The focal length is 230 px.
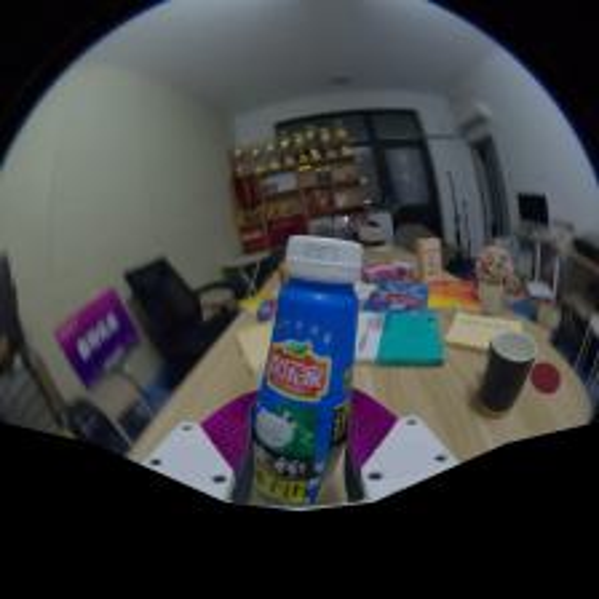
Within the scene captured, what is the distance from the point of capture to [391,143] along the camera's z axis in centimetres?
280.0

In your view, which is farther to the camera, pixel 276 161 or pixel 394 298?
pixel 276 161

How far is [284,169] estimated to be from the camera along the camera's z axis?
2949 millimetres

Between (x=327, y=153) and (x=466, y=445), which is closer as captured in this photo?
(x=466, y=445)

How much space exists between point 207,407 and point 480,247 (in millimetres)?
4392

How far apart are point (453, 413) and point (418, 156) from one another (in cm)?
386.0

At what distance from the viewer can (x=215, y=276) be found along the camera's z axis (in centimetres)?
254.3

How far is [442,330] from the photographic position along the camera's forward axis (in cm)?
44.9

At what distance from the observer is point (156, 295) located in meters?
1.308

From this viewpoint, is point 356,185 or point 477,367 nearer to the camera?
point 477,367

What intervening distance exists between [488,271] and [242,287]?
5.026 feet

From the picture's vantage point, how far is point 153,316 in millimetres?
1191

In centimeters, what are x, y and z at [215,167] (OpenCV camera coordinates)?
(-111.5, -170.4, 254.3)

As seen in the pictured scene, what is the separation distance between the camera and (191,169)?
6.719 ft

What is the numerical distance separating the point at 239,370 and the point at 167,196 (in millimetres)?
1979

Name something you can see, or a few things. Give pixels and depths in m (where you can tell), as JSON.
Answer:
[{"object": "wooden table", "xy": [429, 402], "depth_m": 0.283}, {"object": "red disc", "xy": [549, 378]}, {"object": "purple sign", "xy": [100, 338]}, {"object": "plastic bottle", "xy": [306, 375], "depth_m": 0.096}, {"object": "dark cup", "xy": [506, 373]}, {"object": "teal notebook", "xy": [410, 338], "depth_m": 0.436}]

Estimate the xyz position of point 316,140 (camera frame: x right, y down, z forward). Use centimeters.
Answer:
(22.5, -223.7, 275.7)

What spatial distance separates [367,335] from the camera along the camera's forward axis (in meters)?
0.488
